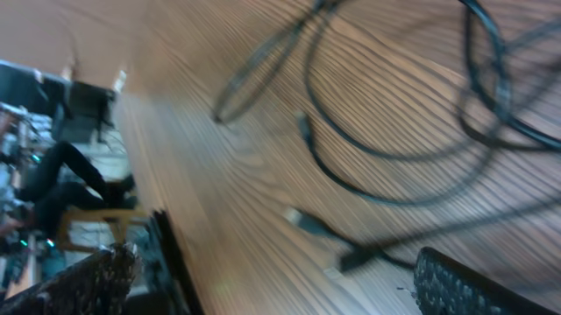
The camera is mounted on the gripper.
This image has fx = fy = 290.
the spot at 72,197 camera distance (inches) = 71
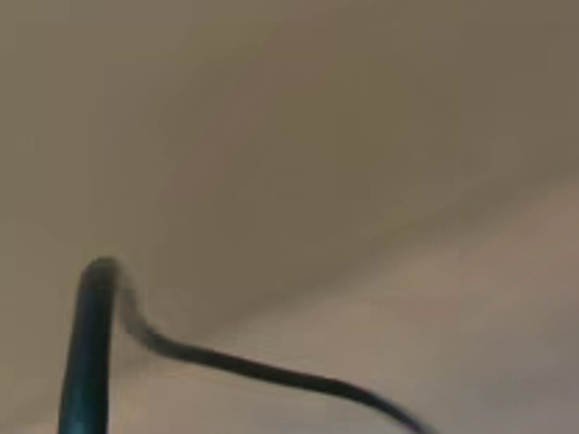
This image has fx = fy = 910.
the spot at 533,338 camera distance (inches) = 23
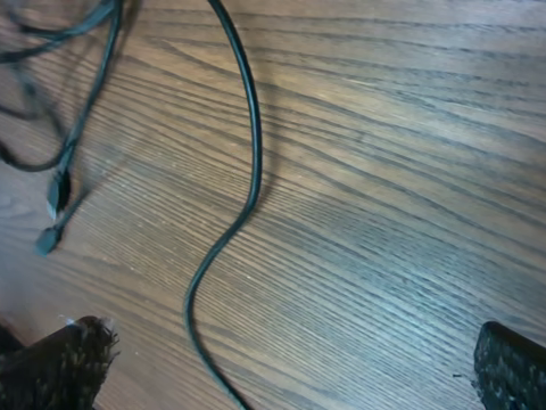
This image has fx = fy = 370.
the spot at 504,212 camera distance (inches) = 5
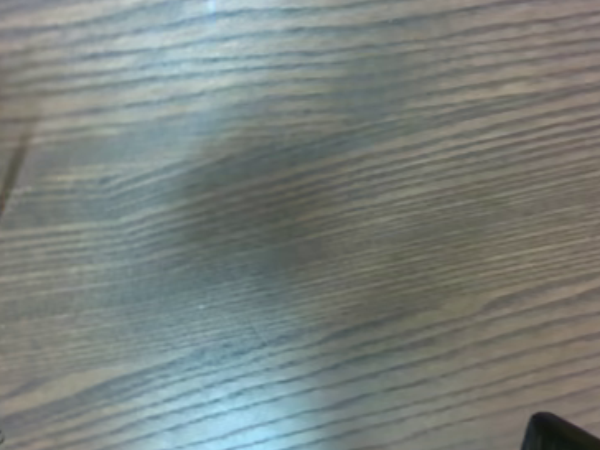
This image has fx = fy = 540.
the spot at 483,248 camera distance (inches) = 10
